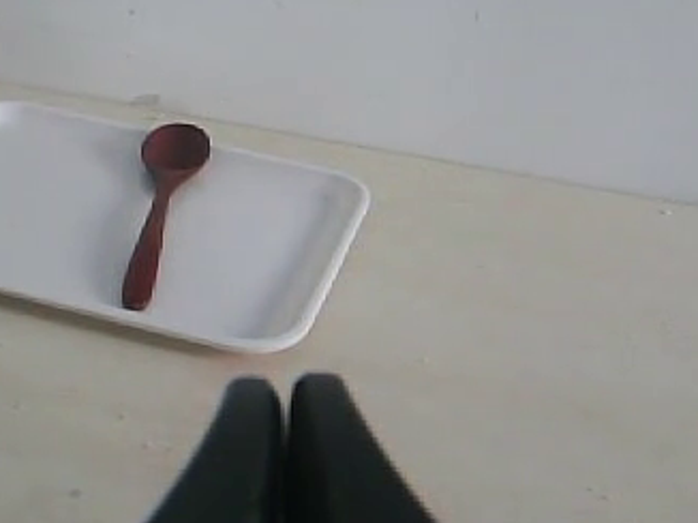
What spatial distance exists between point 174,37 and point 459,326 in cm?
29.2

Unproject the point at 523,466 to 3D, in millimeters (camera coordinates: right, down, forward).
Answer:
(72, 85, 456)

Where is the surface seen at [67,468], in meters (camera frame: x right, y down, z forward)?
(-0.110, 0.080, 0.417)

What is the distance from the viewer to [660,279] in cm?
60.5

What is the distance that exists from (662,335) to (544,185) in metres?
0.164

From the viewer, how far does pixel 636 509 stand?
0.444 metres

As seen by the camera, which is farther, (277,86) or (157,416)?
(277,86)

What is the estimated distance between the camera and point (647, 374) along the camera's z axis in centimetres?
52.6

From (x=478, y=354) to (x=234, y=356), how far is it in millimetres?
119

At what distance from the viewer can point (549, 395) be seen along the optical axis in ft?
1.641

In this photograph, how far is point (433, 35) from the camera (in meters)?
0.659

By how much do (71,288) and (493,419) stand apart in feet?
0.693

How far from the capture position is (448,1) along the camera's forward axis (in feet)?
2.118

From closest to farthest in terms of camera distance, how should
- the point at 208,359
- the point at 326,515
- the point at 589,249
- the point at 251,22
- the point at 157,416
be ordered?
the point at 326,515 < the point at 157,416 < the point at 208,359 < the point at 589,249 < the point at 251,22

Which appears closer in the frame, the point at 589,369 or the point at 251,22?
the point at 589,369

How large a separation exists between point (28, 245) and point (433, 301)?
0.213 meters

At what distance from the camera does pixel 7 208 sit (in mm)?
573

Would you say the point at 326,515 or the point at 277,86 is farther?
the point at 277,86

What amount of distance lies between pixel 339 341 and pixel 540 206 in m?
0.208

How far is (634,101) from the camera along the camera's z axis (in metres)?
0.661

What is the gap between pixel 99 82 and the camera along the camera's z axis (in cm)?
71.7

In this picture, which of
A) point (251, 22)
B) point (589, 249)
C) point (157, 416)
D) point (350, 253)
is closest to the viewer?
point (157, 416)

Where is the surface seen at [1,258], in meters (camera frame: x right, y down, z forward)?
(-0.177, -0.002, 0.531)
